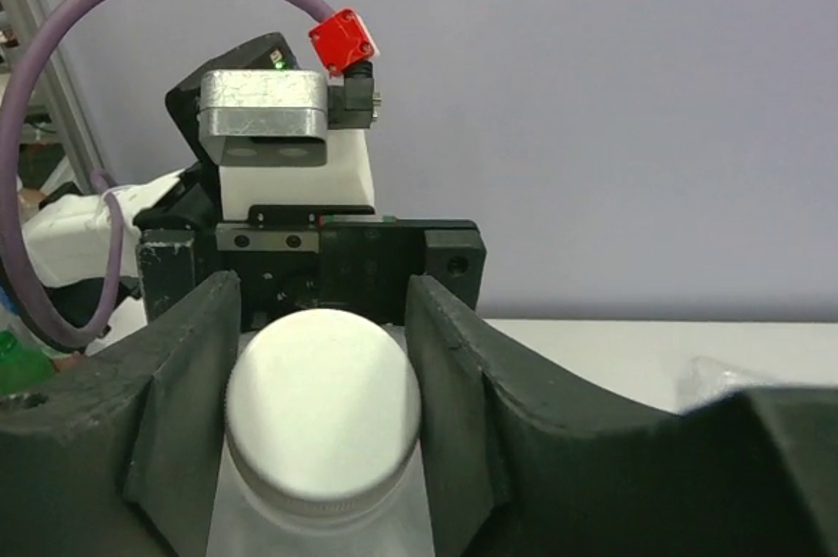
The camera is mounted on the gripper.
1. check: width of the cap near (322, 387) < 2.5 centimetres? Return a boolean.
False
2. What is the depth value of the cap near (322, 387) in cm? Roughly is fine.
In camera coordinates, the cap near (322, 387) has a depth of 12 centimetres.
